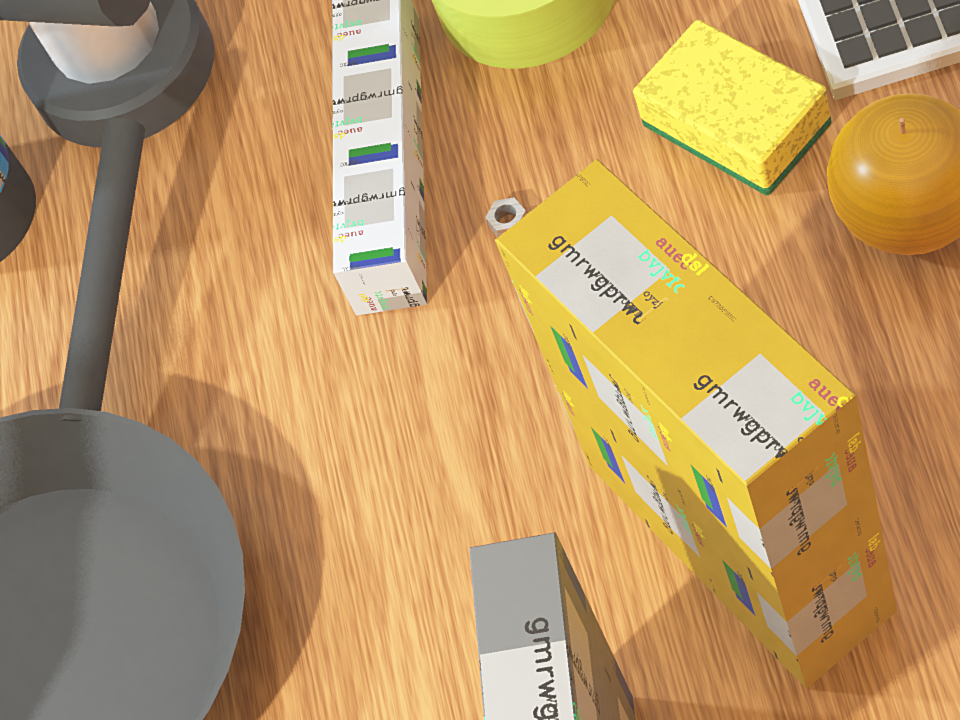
Input: Tell me how far into the scene the nut at (502, 211) sits, measured from the camera. Measure in m. A rough figure will do. Answer in JSON.
Output: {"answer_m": 1.3}
Input: Work out how far the box at (378, 155) is from the camera's viewpoint. Measure in m. A rough figure will do. Answer in JSON.
Output: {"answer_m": 1.3}
Input: Depth estimate for point (574, 368), please. Measure in m. A rough figure will do. Answer in JSON.
Output: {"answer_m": 1.0}
Input: How far is point (567, 440) from me, looking through this camera? Measure in m. A rough figure will do. Answer in JSON.
Output: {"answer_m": 1.2}
